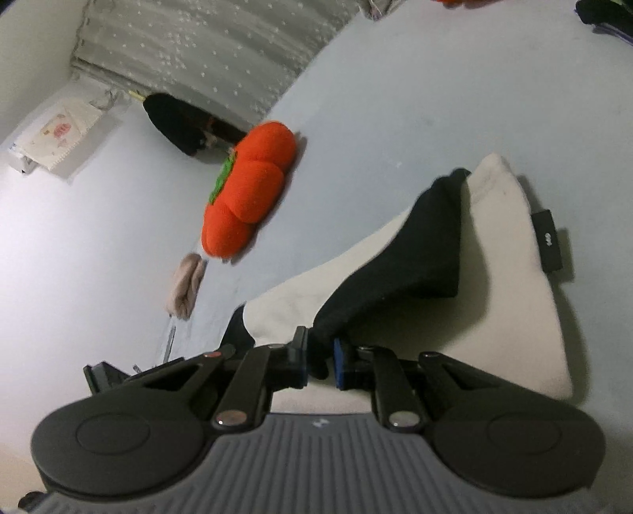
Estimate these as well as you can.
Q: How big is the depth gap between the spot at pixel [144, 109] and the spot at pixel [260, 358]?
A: approximately 2.216 m
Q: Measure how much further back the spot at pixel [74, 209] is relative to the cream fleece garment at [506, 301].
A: approximately 1.547 m
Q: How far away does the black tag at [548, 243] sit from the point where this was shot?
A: approximately 0.119 m
